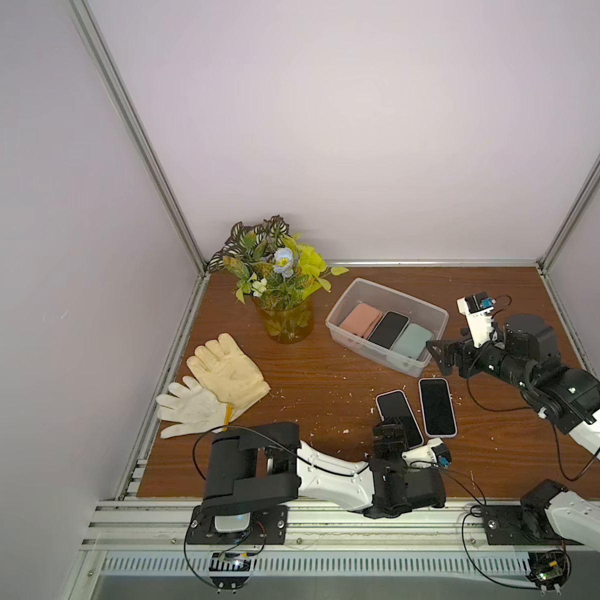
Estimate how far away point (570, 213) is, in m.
1.093
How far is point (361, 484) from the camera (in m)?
0.552
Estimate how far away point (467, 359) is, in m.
0.628
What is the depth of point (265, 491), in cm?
42.8
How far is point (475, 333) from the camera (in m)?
0.634
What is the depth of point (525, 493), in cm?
68.9
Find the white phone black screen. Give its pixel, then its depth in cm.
(436, 396), 91.8 cm
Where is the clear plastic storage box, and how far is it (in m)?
(394, 330), 1.048 m
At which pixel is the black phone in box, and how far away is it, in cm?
(387, 333), 104.6 cm
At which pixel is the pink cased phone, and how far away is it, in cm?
(362, 321), 106.6 cm
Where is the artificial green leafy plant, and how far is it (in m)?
(275, 269), 0.871 m
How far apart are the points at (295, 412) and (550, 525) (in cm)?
57.5
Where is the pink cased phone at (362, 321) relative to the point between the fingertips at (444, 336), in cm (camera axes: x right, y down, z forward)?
-15.7, -0.8, 33.6
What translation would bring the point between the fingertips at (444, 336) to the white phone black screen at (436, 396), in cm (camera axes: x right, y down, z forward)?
2.6, 17.2, 18.8
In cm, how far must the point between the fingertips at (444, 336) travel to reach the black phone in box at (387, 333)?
32.9
